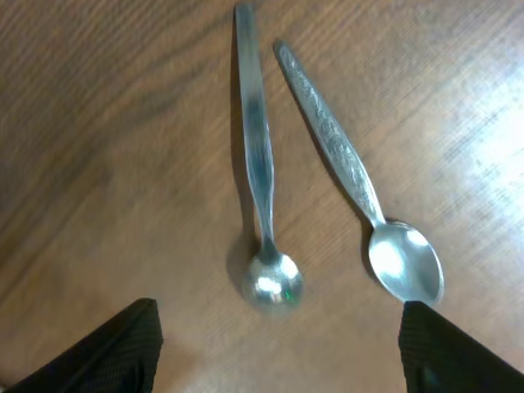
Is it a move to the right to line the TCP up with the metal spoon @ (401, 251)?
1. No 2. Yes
2. Yes
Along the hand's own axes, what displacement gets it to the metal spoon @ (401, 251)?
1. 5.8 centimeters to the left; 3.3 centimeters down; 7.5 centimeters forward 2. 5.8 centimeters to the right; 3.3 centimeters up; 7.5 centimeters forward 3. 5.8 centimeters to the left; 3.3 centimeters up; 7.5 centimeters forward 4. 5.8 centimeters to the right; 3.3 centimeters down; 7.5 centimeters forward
4. 5.8 centimeters to the right; 3.3 centimeters down; 7.5 centimeters forward
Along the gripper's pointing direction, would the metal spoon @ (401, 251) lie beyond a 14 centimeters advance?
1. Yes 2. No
2. No
